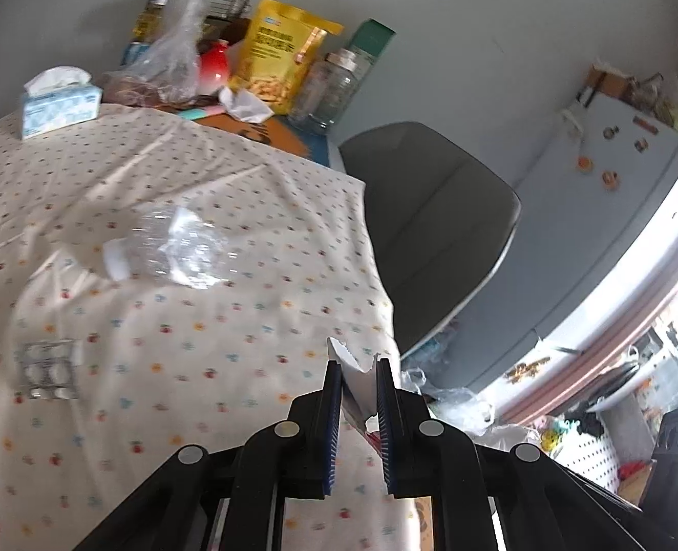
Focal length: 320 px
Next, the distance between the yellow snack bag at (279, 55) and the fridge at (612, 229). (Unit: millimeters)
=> around 1028 mm
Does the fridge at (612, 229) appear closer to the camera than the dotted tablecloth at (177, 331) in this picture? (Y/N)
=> N
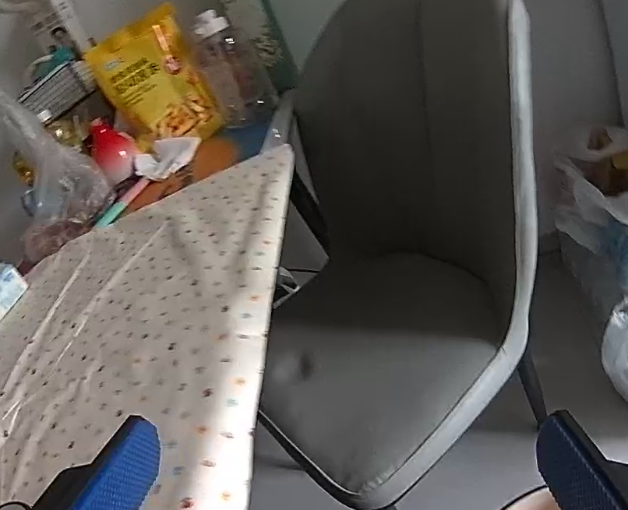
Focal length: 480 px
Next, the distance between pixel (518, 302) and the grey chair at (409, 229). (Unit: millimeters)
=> around 297 mm
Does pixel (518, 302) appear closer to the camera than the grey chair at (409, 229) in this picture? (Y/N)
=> Y
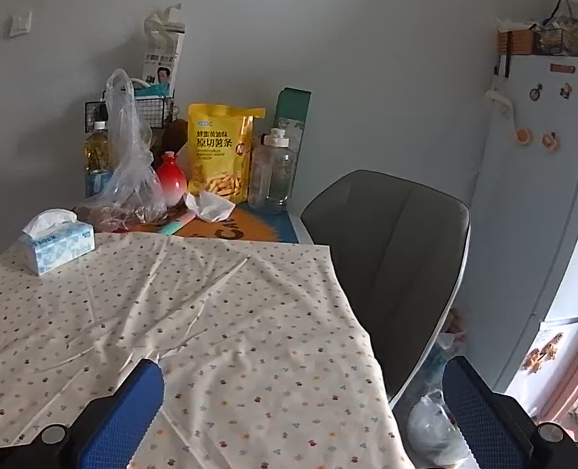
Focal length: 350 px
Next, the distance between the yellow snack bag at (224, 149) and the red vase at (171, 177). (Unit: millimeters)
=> around 164 mm
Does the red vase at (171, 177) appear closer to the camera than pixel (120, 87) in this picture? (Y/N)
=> N
